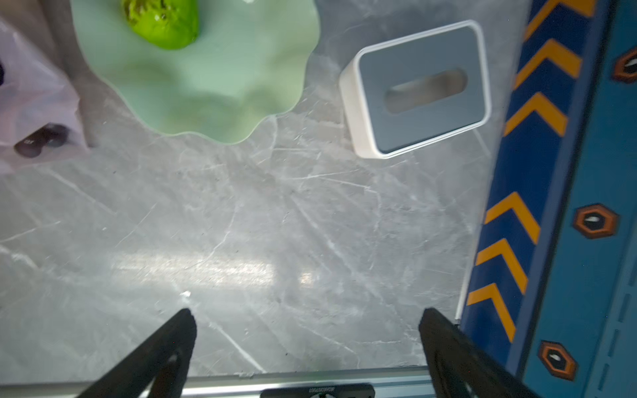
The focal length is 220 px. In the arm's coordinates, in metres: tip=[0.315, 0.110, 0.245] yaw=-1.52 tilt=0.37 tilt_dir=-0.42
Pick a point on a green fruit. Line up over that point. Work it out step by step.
Green fruit: pixel (164, 21)
Spot straight below the gripper: (280, 207)
Offset right in the picture: about -0.109 m
Offset up in the picture: about 0.187 m
Picture right, in the arm's axes = (cos(yaw), sin(yaw)) = (cos(-1.52), sin(-1.52)) = (0.051, -0.999)
Picture up, in the arm's axes = (-sin(yaw), cos(yaw)) = (0.999, 0.051)
Move = offset right * picture right + offset up * picture up = -0.109 * (0.051, -0.999) + 0.187 * (0.999, 0.051) = (0.181, 0.118) m
Goal = tip + move = (0.315, 0.110) + (0.181, 0.118) = (0.496, 0.228) m
Distance to move = sqrt(0.181^2 + 0.118^2) = 0.216 m
Lined up to begin with (within 0.02 m)? 0.216 >= 0.02, so no
